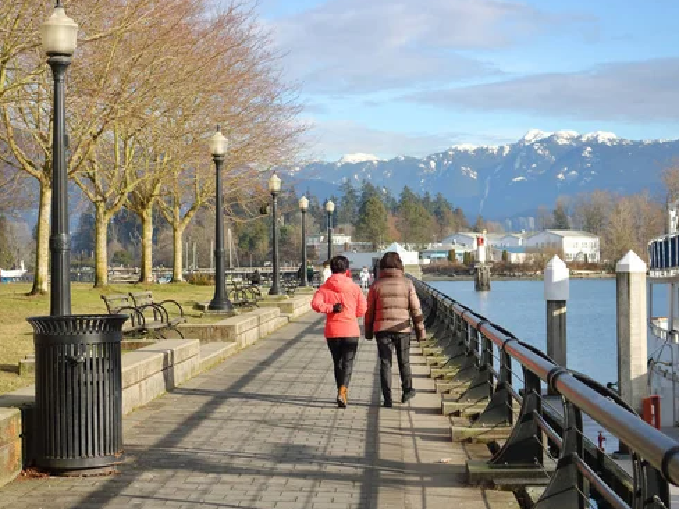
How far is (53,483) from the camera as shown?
8193 millimetres

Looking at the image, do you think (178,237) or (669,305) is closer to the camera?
(669,305)

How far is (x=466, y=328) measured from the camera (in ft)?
48.1

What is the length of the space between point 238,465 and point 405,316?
489cm

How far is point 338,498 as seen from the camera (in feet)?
25.2

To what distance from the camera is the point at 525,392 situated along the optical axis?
301 inches

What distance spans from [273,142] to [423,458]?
38557 mm

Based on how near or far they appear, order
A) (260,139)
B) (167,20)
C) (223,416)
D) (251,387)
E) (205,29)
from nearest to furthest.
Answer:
(223,416) < (251,387) < (167,20) < (205,29) < (260,139)

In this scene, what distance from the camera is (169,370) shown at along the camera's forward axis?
13738 millimetres

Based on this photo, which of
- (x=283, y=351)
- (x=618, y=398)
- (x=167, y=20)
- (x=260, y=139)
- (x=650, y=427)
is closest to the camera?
(x=650, y=427)

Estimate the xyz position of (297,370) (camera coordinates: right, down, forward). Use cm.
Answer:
(-67, 182, 1716)

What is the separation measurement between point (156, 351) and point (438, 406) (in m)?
3.63

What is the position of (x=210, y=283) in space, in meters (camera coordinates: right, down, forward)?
(-6.48, 1.44, 55.10)

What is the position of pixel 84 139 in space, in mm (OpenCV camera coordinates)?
(-6921, -3111, 29609)

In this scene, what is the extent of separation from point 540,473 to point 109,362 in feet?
11.2

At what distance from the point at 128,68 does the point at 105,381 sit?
23313 millimetres

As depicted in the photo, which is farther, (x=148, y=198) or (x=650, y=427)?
(x=148, y=198)

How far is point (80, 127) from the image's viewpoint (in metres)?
30.0

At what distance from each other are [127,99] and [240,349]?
1308 cm

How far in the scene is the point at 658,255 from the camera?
33908mm

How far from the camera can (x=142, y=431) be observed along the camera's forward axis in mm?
10624

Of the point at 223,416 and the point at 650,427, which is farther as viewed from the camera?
the point at 223,416

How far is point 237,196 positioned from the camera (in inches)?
1966
